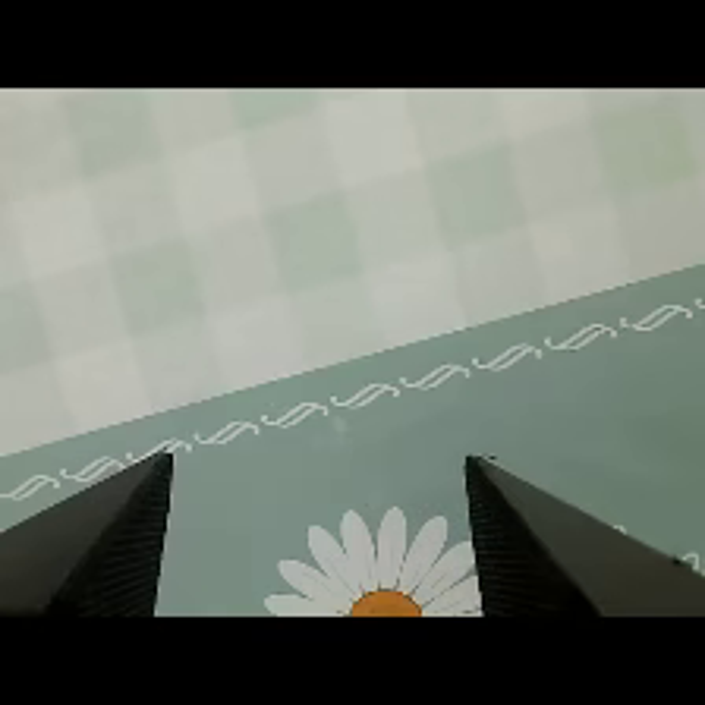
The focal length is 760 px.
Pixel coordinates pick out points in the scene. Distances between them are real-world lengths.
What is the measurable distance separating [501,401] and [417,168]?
11.5cm

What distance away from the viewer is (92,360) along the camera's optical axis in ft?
1.199

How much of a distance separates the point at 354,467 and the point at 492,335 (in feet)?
0.297

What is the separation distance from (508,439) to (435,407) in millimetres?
37

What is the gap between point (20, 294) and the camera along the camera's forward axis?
0.365 meters

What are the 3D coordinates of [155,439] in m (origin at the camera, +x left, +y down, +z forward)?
(0.084, 0.036, 0.367)

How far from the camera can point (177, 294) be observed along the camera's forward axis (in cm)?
36.0

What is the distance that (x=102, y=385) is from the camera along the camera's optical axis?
14.42 inches

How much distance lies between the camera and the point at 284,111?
1.144 feet

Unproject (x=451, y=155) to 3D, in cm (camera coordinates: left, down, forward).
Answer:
(-5.6, -9.6, 34.6)

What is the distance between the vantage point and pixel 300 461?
364mm

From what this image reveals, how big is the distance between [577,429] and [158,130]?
0.241 metres

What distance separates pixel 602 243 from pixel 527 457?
0.105 m

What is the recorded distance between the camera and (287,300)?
1.172ft

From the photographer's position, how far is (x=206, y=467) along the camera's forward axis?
36.7 cm

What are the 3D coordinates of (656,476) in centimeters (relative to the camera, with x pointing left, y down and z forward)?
(-15.4, 5.3, 35.4)

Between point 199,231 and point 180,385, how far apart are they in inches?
2.92

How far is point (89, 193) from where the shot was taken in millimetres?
358
